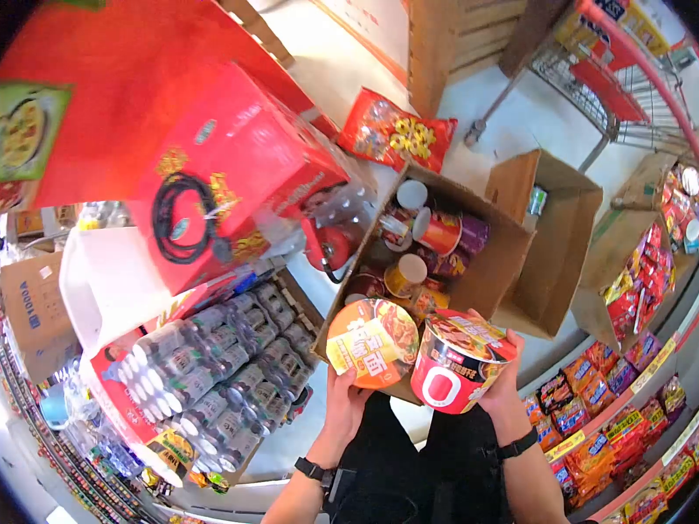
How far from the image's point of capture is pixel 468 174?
1277mm

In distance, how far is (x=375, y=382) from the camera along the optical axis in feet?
1.309

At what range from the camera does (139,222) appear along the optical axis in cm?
40.2

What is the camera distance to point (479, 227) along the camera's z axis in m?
0.805

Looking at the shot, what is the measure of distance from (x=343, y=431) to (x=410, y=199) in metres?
0.699

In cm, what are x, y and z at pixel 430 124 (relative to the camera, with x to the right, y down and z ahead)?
(29.3, -50.9, 86.4)

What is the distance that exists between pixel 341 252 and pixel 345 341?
0.340m

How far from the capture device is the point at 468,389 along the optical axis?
0.983 ft

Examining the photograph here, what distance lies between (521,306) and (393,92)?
107.9cm

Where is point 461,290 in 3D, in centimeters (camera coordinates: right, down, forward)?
(36.6, 9.2, 82.2)

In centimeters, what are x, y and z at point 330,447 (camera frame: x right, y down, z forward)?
(-3.1, 29.0, 34.9)

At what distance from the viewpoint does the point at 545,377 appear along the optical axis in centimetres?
91.0

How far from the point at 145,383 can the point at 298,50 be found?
1.406 m

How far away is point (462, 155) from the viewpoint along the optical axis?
128.5 cm

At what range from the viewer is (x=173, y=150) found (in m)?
0.369

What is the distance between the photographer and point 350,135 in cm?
89.4
